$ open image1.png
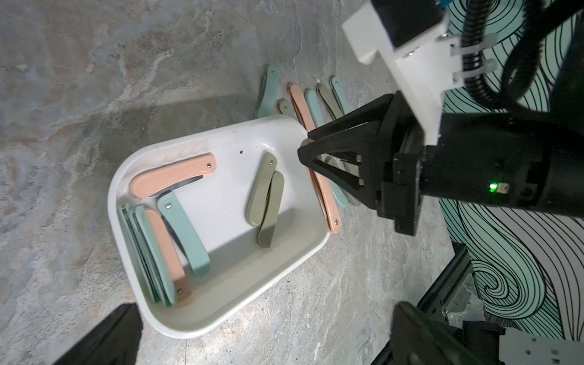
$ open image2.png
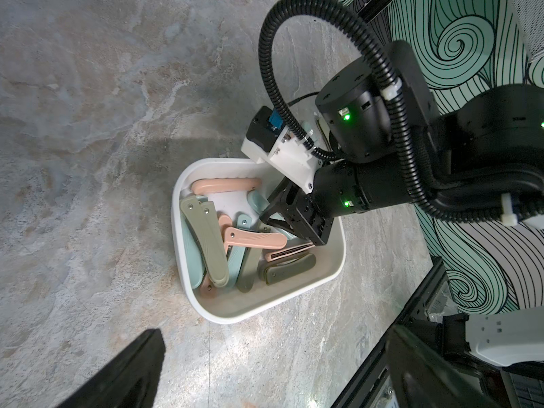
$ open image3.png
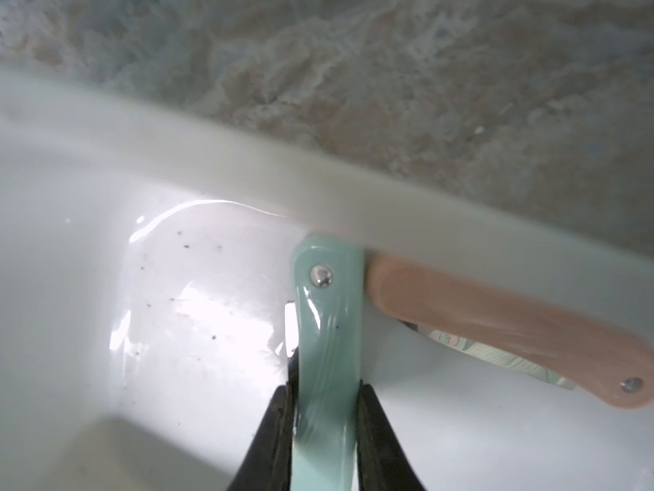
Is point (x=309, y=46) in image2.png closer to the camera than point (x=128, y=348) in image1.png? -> no
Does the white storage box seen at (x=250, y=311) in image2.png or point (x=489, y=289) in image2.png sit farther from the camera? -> point (x=489, y=289) in image2.png
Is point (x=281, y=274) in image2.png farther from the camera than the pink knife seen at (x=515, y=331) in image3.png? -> yes
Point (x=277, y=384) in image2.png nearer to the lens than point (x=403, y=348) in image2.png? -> no
